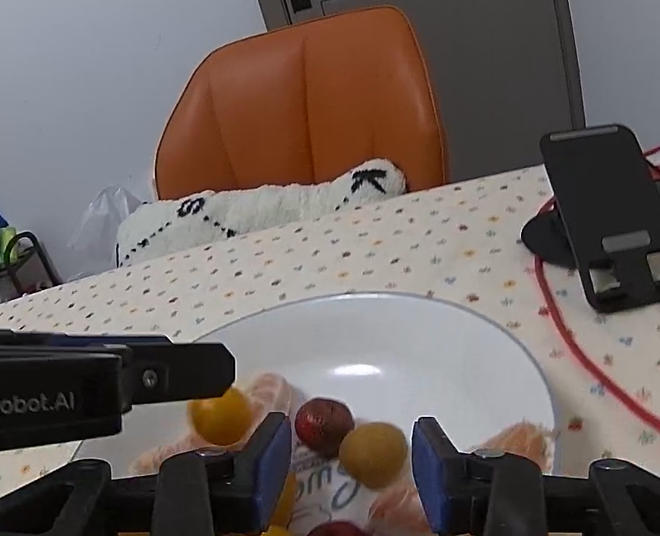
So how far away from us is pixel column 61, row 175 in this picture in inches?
68.8
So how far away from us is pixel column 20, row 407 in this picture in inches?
3.8
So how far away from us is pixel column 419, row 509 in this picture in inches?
6.7
